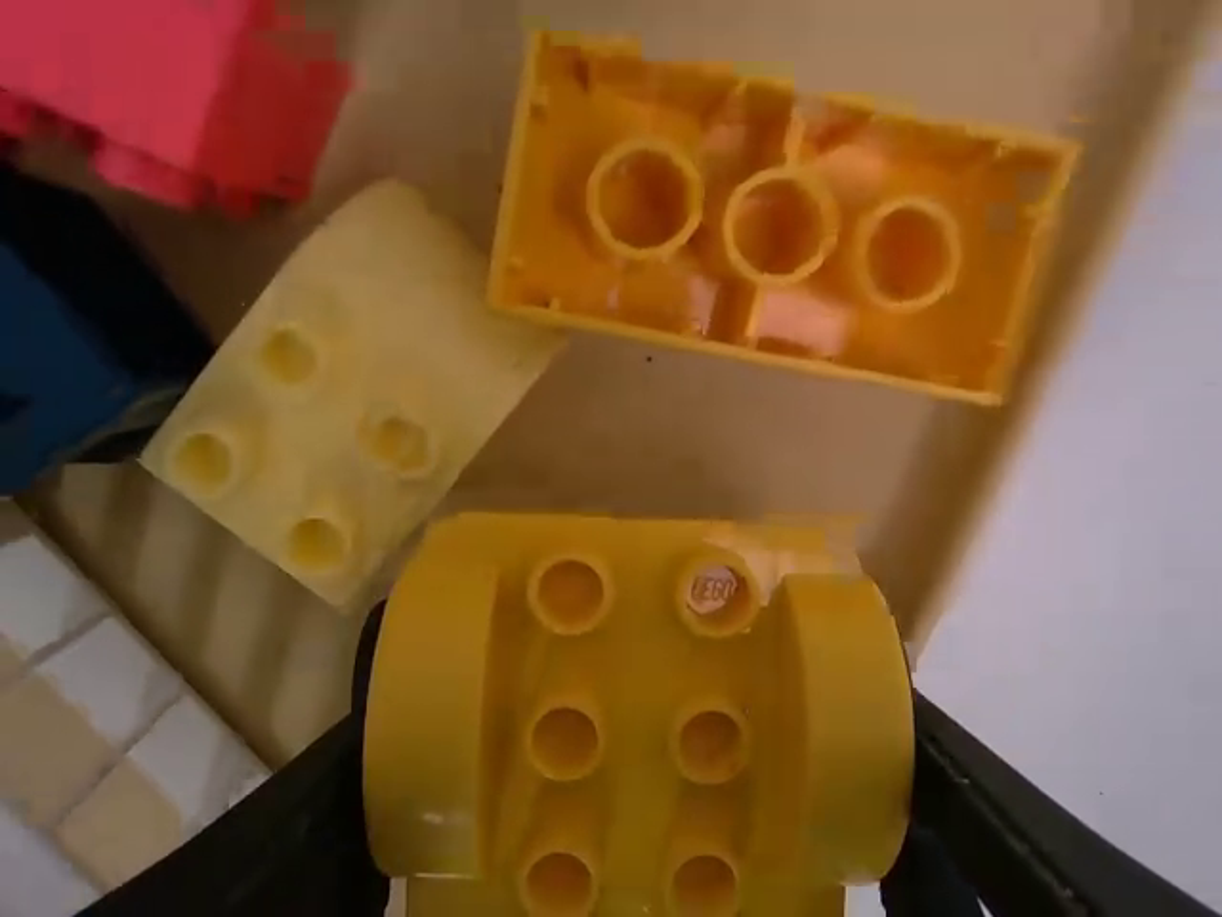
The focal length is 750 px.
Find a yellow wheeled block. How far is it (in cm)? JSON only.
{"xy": [631, 717], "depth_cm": 8.0}
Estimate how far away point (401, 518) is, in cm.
9.6
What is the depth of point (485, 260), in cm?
10.2
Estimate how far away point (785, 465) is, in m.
0.12
